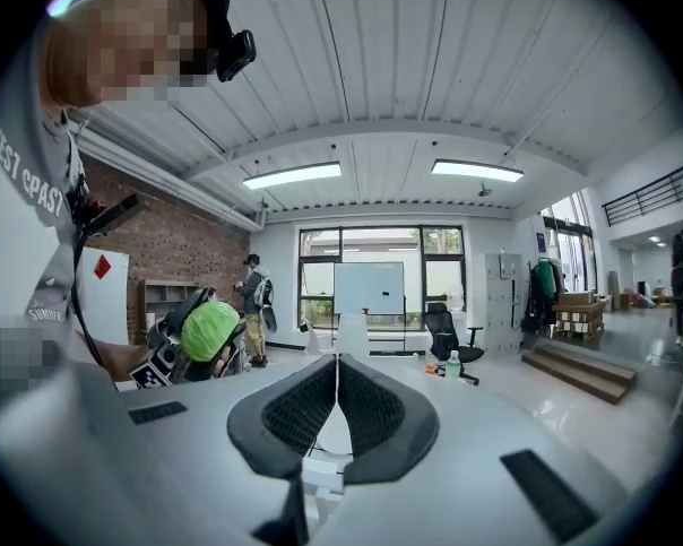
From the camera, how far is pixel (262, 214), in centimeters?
336.6 cm.
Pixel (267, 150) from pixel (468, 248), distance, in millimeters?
3737 mm.
